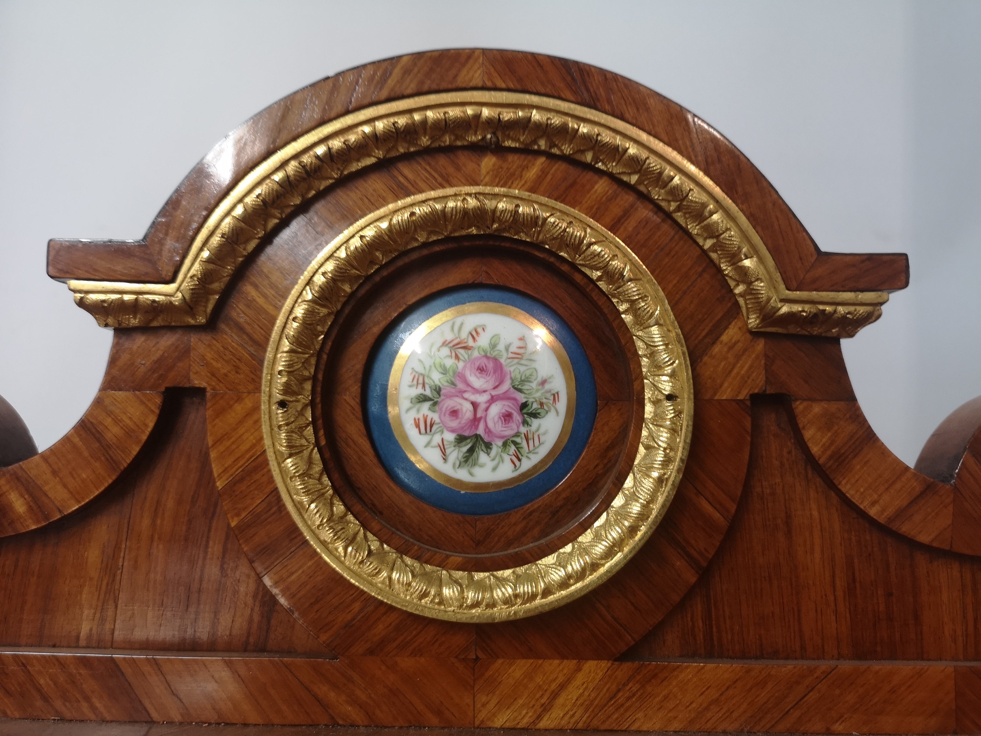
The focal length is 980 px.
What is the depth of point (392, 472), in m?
0.40
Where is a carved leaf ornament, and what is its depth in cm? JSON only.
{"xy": [475, 126], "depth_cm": 39.7}
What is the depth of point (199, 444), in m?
0.40
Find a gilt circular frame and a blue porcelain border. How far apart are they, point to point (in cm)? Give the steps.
Gilt circular frame: at (309, 463), depth: about 38.8 cm
Blue porcelain border: at (409, 468), depth: about 39.9 cm
Offset across the image: about 3.9 cm
Depth offset = 39.9 - 38.8 = 1.1 cm
Distance = sqrt(offset across the image^2 + depth offset^2) = sqrt(3.9^2 + 1.1^2) = 4.1 cm
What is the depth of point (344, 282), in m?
0.39
